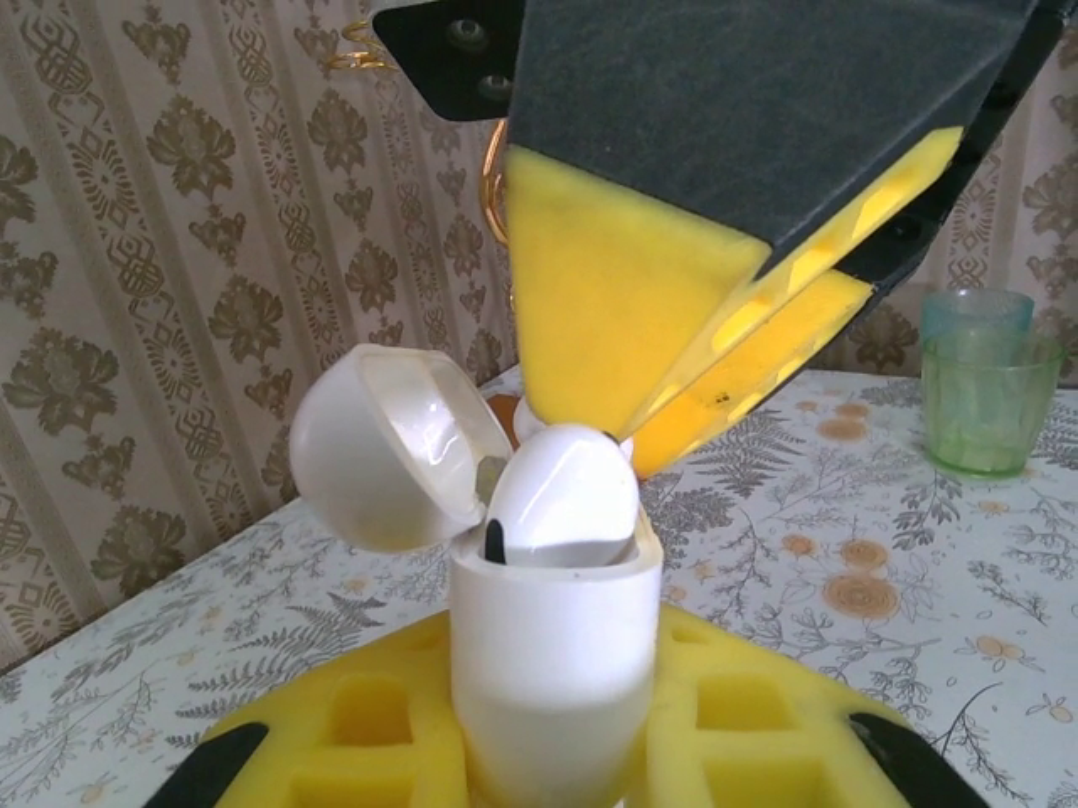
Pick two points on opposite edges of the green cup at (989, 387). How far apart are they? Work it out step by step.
Real size ≈ 11.0 cm
Opposite edges: (980, 476), (996, 329)
Size in the image = √((996 - 980)² + (476 - 329)²) = 148 px
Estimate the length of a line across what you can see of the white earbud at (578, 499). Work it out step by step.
Real size ≈ 1.5 cm
Opposite edges: (495, 488), (639, 508)
Size in the image = √((639 - 495)² + (508 - 488)²) = 145 px
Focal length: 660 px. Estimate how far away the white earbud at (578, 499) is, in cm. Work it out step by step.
Depth = focal length · real size / size in the image = 660 · 1.5 / 145 = 6.8 cm
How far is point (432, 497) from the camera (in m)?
0.058
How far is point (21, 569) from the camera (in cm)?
43.0
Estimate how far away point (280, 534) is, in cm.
52.6
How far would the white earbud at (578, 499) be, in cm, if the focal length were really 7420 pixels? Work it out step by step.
Depth = focal length · real size / size in the image = 7420 · 1.5 / 145 = 76.8 cm
